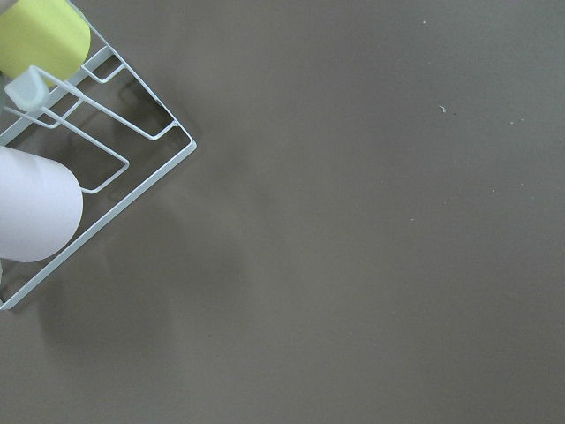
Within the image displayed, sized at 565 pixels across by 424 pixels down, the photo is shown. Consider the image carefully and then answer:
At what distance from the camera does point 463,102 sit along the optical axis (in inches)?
14.77

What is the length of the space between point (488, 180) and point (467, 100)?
7.6 centimetres

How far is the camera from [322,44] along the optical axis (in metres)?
0.395

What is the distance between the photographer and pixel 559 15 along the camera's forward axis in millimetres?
377

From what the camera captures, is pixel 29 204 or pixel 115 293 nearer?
pixel 29 204

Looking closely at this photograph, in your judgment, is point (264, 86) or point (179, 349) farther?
point (264, 86)

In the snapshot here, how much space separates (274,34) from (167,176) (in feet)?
0.567

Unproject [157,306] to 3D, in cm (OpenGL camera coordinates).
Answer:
(-11.5, -8.4, -37.7)

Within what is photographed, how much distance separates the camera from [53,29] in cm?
29.2

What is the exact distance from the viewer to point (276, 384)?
358 millimetres

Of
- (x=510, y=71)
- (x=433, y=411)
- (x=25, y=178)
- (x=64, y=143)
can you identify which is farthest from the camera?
(x=64, y=143)

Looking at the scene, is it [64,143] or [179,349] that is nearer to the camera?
[179,349]

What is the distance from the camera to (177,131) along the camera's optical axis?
39.5cm

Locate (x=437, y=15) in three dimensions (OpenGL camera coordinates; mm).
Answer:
(146, 188, -388)

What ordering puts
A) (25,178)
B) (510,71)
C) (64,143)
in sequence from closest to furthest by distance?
(25,178) < (510,71) < (64,143)

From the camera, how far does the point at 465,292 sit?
13.90 inches

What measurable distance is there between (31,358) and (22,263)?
89mm

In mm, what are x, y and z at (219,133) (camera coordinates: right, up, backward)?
(-61, 77, -393)

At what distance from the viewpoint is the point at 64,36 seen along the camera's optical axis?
30.3 cm

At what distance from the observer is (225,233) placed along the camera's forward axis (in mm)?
380

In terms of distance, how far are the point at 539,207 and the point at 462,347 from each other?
13.9 cm

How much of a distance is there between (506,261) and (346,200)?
0.480 ft

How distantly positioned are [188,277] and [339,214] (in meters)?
0.150
